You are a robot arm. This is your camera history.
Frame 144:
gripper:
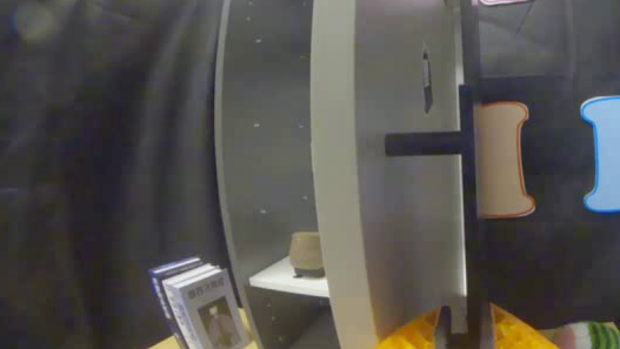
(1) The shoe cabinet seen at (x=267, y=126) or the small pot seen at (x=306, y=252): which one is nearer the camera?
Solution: The small pot
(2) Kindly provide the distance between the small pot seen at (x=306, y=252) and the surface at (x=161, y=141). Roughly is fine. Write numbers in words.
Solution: Seventy-six centimetres
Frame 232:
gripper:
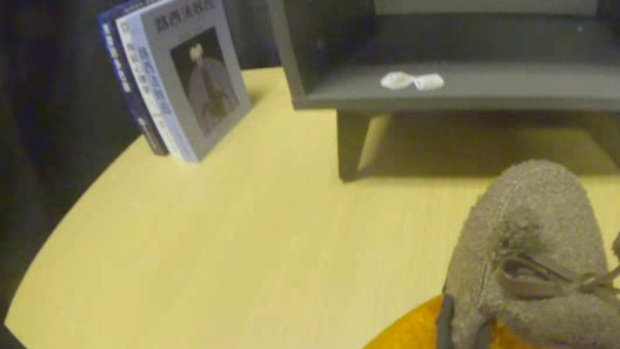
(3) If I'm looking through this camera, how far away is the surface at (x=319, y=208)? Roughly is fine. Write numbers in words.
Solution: Forty-one centimetres
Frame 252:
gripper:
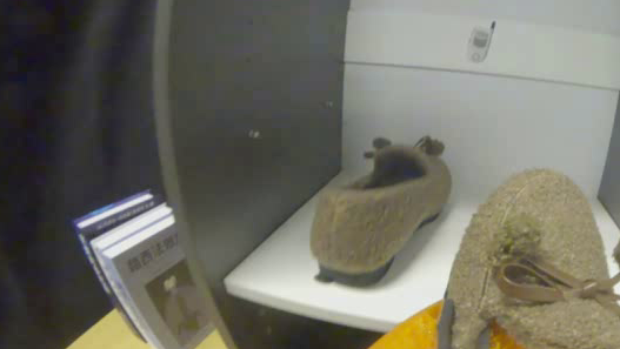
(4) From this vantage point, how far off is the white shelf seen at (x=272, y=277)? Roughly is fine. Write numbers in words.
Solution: Twenty-nine centimetres
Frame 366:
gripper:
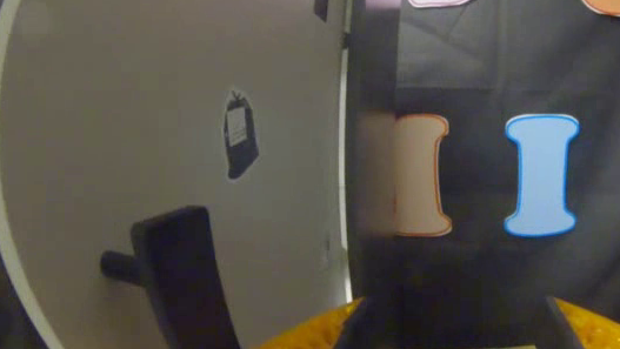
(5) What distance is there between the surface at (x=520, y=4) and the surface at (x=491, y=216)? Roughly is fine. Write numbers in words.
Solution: Fifty-two centimetres
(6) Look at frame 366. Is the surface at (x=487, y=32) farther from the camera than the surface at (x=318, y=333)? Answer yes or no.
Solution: Yes
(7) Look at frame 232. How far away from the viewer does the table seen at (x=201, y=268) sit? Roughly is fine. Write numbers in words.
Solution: Thirty-nine centimetres
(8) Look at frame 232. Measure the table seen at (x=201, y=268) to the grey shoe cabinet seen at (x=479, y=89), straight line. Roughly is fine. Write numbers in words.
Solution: Thirty-four centimetres
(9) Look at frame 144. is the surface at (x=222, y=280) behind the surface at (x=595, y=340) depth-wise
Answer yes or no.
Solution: Yes
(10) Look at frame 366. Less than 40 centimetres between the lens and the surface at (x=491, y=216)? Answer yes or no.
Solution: No
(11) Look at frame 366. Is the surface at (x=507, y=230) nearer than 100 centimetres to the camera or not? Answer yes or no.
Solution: Yes
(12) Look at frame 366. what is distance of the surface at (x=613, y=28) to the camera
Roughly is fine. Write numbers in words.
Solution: Fifty-three centimetres
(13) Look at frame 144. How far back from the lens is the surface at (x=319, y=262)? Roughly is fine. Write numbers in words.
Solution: Fifty-eight centimetres
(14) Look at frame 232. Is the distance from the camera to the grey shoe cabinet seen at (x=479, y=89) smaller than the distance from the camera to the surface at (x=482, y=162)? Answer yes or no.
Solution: Yes
